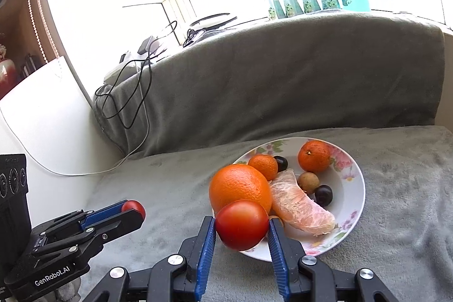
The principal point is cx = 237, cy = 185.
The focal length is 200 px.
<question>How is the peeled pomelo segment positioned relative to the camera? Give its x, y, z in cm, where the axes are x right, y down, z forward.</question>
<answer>(5.7, 3.6, 18.4)</answer>
